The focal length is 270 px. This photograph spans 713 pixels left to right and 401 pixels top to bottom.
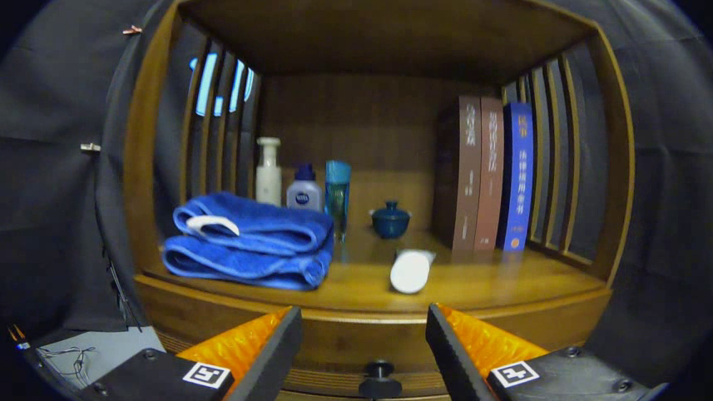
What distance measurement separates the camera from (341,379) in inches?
7.91

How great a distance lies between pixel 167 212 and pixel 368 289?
0.954 meters

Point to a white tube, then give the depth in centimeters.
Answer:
[410,271], 24.4 centimeters

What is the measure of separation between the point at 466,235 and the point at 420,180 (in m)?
0.184

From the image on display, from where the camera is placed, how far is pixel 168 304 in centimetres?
20.7

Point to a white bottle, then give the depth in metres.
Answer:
[269, 172], 0.420 metres

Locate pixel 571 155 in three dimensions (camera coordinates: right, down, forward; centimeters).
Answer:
(29.7, -7.3, 28.7)

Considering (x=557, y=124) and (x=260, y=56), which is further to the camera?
(x=260, y=56)

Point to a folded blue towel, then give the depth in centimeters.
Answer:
(251, 239), 25.8 centimeters

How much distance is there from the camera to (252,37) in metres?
0.331

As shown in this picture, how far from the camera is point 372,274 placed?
0.298 metres

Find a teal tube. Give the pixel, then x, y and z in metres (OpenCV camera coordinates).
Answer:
(336, 190), at (-0.030, -0.017, 0.411)

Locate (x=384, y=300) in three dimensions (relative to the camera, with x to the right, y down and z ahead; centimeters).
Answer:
(2.5, 10.4, 23.0)

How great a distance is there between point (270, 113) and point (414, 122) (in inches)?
11.83

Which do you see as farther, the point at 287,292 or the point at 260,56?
the point at 260,56

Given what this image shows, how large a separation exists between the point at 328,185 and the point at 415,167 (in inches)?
8.13

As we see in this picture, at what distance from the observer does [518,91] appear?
424 mm

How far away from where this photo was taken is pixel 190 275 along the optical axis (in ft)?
0.761

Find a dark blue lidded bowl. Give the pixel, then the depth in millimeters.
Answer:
(389,220), 433 millimeters

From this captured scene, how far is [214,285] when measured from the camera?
22.7cm

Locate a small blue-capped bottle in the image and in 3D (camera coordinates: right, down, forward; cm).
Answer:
(304, 190), at (-8.5, -1.8, 43.8)

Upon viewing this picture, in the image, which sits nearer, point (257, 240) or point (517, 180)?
point (257, 240)

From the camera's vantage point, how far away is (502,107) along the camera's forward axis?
0.367m
